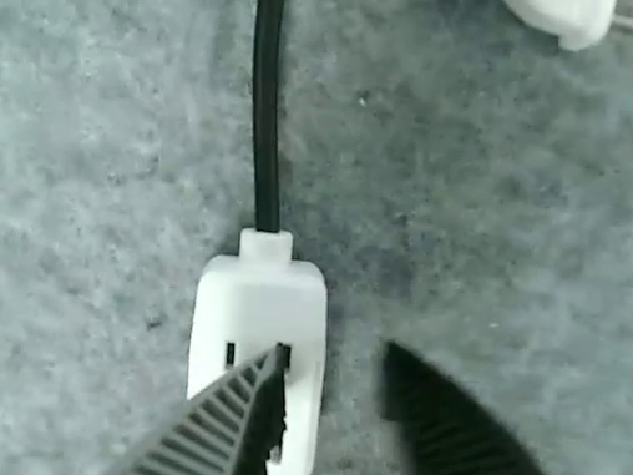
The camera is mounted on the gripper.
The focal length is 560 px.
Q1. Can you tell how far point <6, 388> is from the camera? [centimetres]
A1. about 13.9 centimetres

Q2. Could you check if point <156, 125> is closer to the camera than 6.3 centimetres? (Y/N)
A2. N

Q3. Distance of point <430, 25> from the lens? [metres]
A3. about 0.123 metres

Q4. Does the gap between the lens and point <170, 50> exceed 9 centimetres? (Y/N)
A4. Y

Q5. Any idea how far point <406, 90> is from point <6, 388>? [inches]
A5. about 4.7 inches

